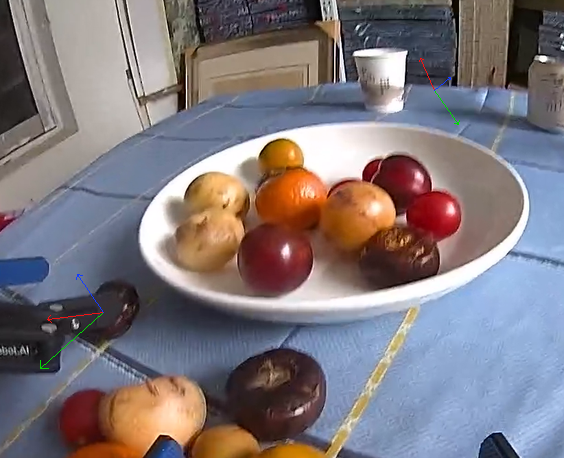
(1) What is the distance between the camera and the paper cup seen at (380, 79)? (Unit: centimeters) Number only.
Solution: 53.1
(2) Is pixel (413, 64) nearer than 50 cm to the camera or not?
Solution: no
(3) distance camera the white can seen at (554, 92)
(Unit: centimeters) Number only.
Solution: 40.5
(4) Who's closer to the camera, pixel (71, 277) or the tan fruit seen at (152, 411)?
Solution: tan fruit seen at (152, 411)
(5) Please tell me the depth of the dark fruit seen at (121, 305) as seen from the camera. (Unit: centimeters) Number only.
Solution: 22.8
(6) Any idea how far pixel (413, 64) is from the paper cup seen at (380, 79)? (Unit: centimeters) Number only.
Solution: 92.3
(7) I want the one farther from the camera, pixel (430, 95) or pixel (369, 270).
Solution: pixel (430, 95)
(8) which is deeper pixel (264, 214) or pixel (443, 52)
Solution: pixel (443, 52)
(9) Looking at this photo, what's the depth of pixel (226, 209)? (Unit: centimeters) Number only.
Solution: 27.6
